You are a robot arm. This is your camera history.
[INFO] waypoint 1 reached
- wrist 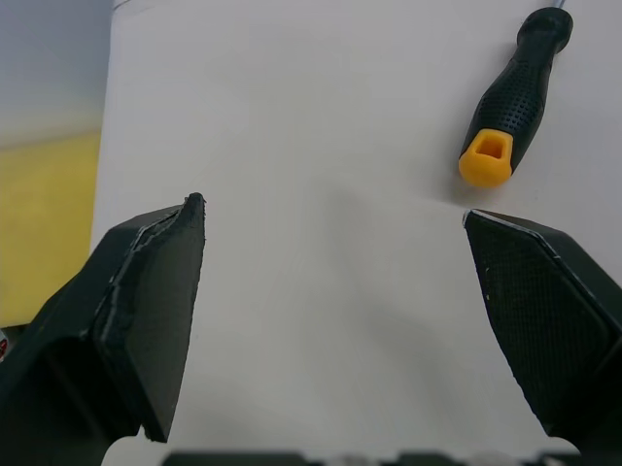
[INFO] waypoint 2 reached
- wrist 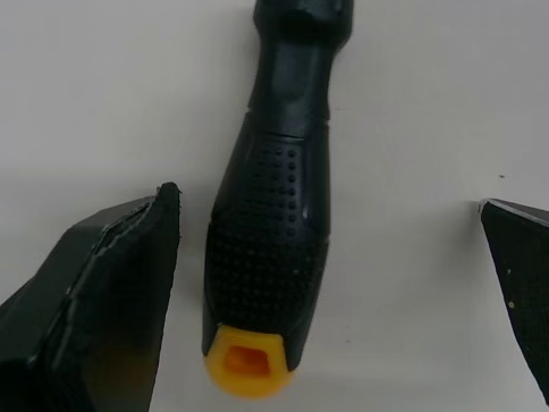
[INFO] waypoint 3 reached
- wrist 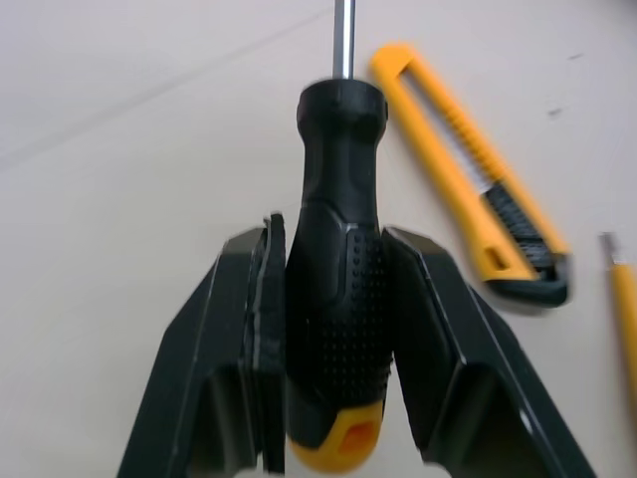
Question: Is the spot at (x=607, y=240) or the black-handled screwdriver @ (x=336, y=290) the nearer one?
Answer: The black-handled screwdriver @ (x=336, y=290).

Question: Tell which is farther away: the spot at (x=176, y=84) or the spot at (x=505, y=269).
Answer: The spot at (x=176, y=84).

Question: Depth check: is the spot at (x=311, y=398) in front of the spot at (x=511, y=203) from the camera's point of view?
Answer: Yes.

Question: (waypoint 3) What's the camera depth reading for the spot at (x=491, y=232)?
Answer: 6.3 in.

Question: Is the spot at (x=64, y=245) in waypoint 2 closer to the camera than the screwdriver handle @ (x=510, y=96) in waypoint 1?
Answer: Yes.

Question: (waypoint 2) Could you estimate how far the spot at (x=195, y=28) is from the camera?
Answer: 3.9 in.

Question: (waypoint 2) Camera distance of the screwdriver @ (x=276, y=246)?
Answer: 3.4 in.

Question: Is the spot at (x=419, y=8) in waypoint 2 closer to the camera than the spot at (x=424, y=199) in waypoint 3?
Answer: Yes.

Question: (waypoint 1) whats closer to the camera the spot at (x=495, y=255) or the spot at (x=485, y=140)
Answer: The spot at (x=495, y=255).

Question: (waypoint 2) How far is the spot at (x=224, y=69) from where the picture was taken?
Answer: 3.9 in.

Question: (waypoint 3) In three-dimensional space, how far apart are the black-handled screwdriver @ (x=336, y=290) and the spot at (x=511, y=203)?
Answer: 4.6 in.

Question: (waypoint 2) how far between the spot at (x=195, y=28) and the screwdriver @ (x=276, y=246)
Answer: 2.1 in.

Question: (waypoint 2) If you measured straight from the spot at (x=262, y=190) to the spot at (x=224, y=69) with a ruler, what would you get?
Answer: 1.2 in.

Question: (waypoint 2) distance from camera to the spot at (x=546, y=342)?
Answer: 3.0 in.

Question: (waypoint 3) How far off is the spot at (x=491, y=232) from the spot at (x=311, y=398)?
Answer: 4.5 in.

